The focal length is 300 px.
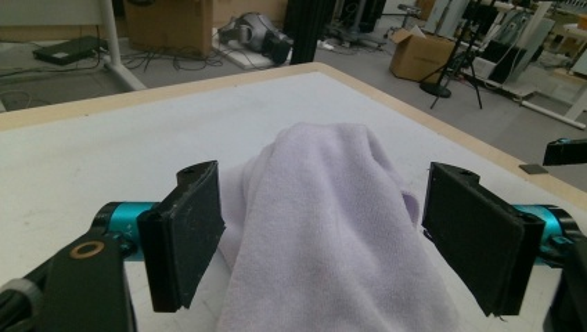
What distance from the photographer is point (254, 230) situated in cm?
14.6

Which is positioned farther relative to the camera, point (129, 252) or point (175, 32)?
point (175, 32)

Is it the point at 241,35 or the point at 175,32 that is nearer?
the point at 175,32

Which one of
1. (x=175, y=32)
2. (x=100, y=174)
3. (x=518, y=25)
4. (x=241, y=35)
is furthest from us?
(x=518, y=25)

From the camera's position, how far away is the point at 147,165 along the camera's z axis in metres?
0.285

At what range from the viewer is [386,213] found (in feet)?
0.531

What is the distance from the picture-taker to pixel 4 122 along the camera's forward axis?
31.8 centimetres

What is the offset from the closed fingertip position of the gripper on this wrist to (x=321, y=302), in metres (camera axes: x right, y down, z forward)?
(0.002, 0.051, 0.014)

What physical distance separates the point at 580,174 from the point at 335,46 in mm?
2309

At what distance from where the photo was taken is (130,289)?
0.191m

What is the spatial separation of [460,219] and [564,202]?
419 millimetres

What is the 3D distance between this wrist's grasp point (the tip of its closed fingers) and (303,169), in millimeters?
64

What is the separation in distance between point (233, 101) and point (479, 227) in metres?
0.385

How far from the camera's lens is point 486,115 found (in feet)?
7.926

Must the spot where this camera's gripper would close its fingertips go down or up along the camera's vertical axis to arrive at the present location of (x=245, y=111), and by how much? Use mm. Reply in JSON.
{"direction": "up", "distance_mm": 81}

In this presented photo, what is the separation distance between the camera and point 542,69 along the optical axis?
3932 mm

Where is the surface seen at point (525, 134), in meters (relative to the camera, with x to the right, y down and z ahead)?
(1.742, -0.235, 2.241)

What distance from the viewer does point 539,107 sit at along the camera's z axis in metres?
2.727

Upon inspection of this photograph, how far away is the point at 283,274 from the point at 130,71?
2070 mm

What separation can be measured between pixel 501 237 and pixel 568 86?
185.66 inches

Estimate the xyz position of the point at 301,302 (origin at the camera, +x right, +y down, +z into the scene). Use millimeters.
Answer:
(3, 58, 128)

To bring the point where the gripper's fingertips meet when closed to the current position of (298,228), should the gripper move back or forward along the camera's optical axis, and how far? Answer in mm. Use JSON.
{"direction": "forward", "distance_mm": 35}

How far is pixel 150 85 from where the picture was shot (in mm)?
1747

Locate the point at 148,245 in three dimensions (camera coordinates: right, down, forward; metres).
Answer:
(-0.033, 0.018, 0.069)

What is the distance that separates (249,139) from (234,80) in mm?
201

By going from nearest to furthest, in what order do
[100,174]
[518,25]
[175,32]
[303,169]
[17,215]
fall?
[303,169] → [17,215] → [100,174] → [175,32] → [518,25]

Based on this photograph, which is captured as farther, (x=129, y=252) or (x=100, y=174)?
(x=100, y=174)
